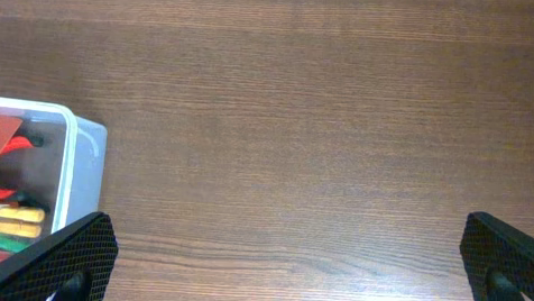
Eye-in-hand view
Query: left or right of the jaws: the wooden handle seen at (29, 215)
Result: left
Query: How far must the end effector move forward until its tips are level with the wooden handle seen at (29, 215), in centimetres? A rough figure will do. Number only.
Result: 21
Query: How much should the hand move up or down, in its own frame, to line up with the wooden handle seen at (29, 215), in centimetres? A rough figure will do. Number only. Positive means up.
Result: -19
